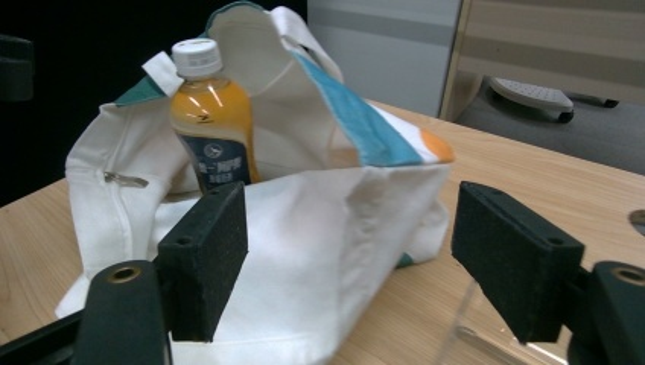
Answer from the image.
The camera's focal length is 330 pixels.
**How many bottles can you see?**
Just one

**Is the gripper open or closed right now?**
The gripper is open, with a wide gap between its black fingers.

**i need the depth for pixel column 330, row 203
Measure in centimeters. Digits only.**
26.3

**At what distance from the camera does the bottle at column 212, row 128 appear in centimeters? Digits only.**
22.9

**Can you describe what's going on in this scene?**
A white fabric bag with blue, green and orange accents sits open on a light wooden table, with a white-capped bottle of orange-yellow drink poking out of it. Black gripper fingers reach in from both sides of the view. Behind the table there are grey panels, a grey floor and part of something on casters.

